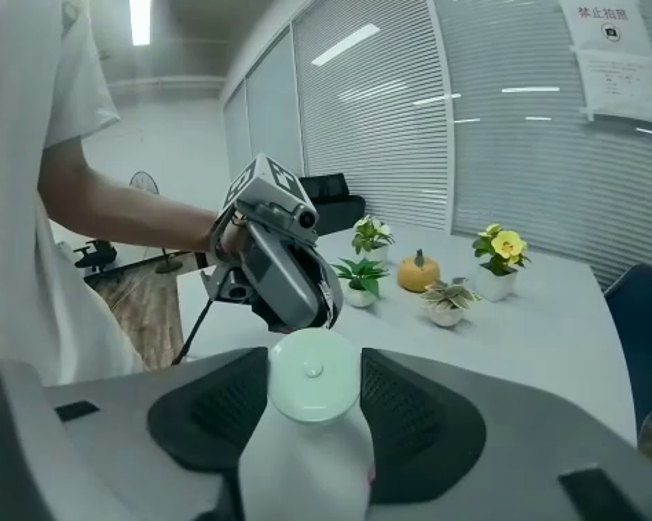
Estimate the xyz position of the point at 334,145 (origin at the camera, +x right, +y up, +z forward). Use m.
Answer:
(0.065, 0.754, 1.241)

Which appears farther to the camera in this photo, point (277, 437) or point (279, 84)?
point (279, 84)

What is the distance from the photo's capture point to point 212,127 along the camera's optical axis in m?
2.750

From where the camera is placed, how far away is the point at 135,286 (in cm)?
202.3

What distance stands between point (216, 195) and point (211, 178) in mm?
311

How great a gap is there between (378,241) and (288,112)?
1.604 meters

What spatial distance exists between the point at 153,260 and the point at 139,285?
80.0cm

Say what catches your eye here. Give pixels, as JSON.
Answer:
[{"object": "white bottle", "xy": [304, 447]}]

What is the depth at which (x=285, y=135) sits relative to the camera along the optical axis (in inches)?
64.25

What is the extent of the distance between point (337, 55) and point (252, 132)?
151.8cm

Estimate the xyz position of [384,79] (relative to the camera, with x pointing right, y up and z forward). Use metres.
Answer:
(0.314, 0.920, 0.830)

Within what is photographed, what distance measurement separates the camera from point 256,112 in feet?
6.281

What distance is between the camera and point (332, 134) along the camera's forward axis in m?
1.227

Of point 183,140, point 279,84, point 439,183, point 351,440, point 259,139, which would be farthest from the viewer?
point 183,140

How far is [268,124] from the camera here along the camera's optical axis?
1785mm

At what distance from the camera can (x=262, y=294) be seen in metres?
0.145

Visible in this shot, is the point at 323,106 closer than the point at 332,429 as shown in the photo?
No

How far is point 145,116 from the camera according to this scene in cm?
206.6
